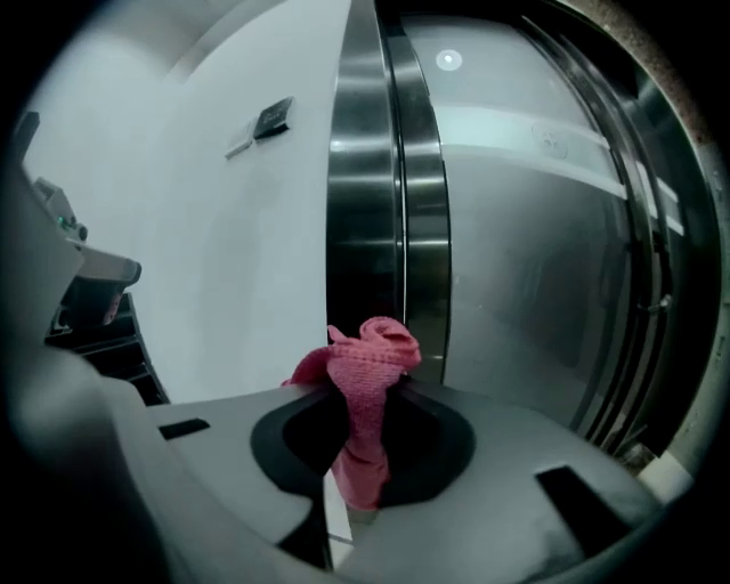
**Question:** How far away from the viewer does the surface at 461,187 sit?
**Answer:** 326 mm

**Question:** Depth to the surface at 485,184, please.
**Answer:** 312 mm

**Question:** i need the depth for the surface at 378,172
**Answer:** 166 mm

